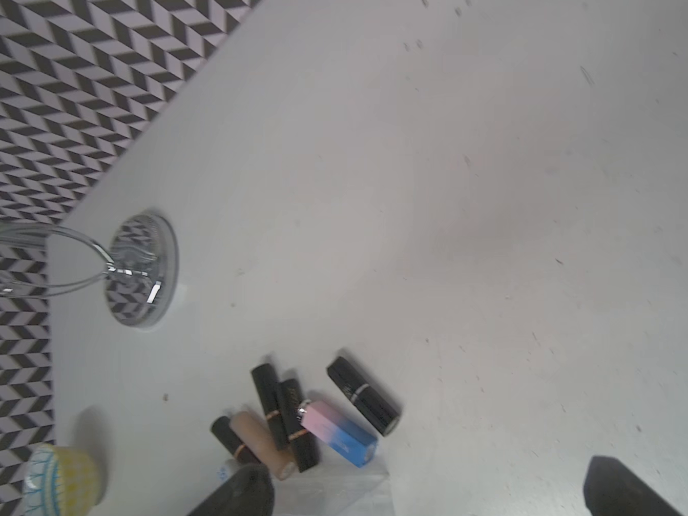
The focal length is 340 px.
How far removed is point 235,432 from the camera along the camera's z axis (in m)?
0.36

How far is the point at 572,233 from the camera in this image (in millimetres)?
212

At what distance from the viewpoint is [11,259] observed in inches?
29.46

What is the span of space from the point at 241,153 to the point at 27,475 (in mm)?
482

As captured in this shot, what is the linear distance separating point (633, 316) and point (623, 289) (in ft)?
0.05

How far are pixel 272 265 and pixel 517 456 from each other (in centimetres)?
27.9

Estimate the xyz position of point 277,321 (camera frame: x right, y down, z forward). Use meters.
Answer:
(-0.062, 0.062, 0.364)

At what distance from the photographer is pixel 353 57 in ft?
1.15

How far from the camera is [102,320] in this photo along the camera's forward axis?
586mm

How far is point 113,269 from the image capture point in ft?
1.75

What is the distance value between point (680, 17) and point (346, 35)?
0.28 meters

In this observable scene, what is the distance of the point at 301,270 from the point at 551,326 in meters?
0.23

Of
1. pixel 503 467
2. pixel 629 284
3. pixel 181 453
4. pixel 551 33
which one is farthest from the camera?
pixel 181 453

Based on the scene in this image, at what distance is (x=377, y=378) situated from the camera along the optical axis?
0.943 ft

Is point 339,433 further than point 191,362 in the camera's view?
No

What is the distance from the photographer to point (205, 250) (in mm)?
454

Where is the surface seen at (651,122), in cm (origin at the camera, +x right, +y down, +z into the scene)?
(19.8, -8.3, 19.3)

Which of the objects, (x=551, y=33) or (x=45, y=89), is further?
(x=45, y=89)

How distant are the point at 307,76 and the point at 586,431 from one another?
0.39 metres

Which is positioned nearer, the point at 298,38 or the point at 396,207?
the point at 396,207

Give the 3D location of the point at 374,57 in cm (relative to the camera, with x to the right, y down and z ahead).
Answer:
(3.3, -17.7, 33.5)

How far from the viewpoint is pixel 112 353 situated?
0.56m

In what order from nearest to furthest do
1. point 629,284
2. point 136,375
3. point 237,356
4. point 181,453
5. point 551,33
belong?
point 629,284 → point 551,33 → point 237,356 → point 181,453 → point 136,375
